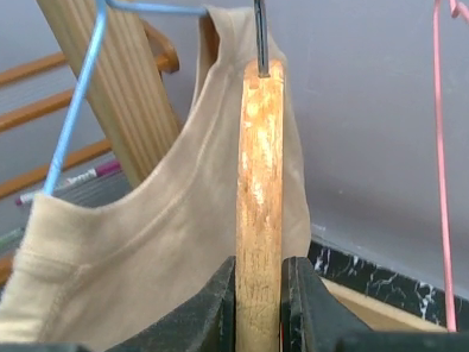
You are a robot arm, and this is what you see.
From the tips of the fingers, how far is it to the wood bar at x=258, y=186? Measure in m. 0.046
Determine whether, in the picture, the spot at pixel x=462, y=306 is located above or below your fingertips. below
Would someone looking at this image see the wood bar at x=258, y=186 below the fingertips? no
